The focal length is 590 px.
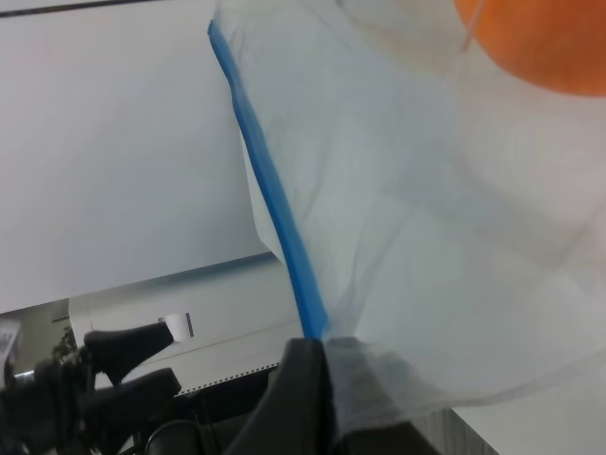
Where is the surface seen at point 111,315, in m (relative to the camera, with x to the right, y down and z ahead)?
(-0.421, 0.192, 1.319)

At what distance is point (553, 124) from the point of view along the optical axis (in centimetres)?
26.5

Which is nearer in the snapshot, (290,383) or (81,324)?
(290,383)

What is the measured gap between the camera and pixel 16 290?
812mm

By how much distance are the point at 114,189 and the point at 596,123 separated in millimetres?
681

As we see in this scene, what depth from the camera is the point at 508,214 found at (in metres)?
0.301

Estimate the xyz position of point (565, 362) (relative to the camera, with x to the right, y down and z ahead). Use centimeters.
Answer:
(12.4, 6.4, 28.3)

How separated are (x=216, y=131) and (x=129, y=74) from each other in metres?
0.135

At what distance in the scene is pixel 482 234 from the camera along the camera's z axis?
320 millimetres

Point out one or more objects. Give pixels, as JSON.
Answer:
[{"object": "orange", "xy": [549, 35]}, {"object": "blue strip", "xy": [270, 192]}]

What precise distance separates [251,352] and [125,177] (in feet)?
2.403

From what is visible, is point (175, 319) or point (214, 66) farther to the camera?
point (175, 319)

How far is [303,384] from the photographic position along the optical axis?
0.095m

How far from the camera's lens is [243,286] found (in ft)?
4.536

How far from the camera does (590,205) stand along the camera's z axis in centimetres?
25.6

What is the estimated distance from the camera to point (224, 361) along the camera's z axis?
1.420 meters

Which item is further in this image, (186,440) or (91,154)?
(91,154)

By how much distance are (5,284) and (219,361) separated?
0.686 meters
